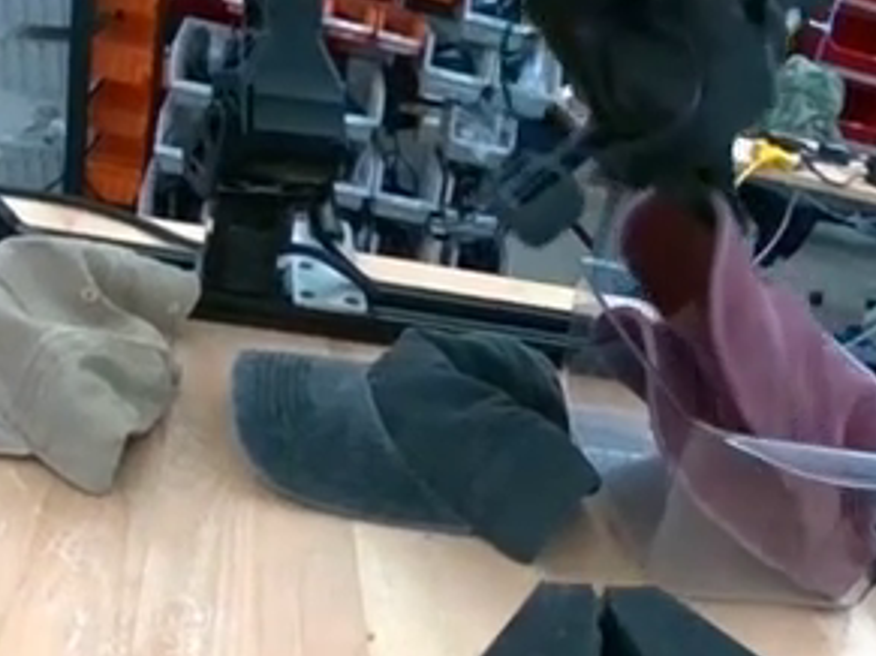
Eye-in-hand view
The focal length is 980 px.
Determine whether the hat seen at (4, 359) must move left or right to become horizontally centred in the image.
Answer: right
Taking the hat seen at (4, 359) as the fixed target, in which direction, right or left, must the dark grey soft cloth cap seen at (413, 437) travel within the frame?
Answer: left
